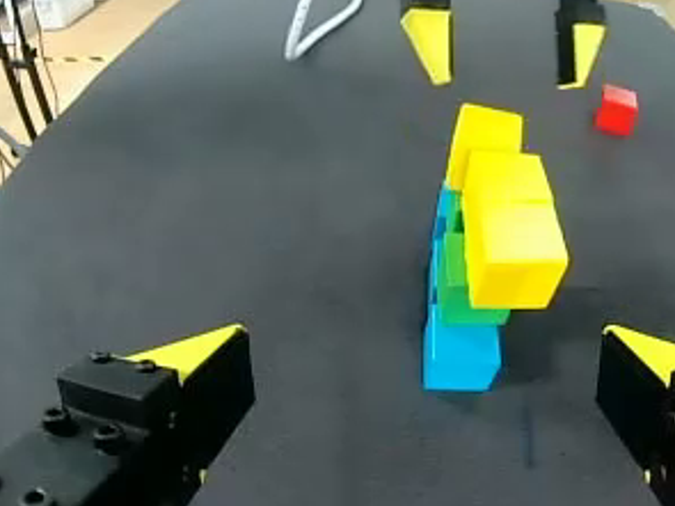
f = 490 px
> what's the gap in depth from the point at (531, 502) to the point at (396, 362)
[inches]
2.0 in.
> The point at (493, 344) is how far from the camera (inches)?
7.8 in.
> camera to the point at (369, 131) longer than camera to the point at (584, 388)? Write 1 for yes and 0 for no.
1
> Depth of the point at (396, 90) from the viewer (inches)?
15.2 in.
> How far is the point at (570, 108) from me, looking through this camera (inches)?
14.4 in.
